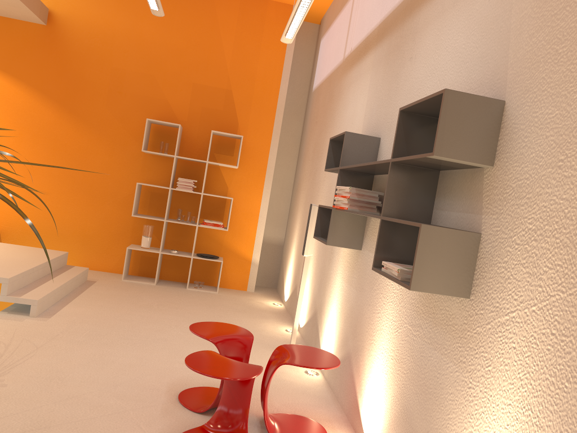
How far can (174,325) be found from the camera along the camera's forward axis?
182 inches

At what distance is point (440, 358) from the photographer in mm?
2133

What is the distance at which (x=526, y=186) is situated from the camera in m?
1.73

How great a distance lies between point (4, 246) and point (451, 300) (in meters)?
5.09

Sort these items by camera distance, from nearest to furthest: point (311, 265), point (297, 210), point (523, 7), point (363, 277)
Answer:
1. point (523, 7)
2. point (363, 277)
3. point (311, 265)
4. point (297, 210)

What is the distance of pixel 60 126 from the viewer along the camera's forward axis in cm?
628

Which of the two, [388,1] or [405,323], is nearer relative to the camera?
[405,323]

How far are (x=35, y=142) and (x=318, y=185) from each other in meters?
3.66

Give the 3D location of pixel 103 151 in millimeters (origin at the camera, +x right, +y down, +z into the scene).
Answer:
(-2361, -830, 6374)

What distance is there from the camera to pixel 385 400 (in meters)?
2.65

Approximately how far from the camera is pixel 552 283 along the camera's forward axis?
1525 mm

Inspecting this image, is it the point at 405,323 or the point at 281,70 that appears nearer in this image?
the point at 405,323

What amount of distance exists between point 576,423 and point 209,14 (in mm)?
6269

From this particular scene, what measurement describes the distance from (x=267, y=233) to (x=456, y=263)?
17.6 feet

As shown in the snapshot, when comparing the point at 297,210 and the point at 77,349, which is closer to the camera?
the point at 77,349

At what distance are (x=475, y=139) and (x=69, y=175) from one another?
5.62 m

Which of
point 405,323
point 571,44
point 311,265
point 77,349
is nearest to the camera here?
point 571,44

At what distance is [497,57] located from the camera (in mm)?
2063

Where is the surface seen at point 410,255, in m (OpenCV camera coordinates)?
(0.59, 0.19, 2.44)

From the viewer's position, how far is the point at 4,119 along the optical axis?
244 inches

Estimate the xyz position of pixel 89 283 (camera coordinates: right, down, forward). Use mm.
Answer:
(-2265, 766, 5682)

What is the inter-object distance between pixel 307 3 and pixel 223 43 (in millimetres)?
2951

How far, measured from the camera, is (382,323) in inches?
113
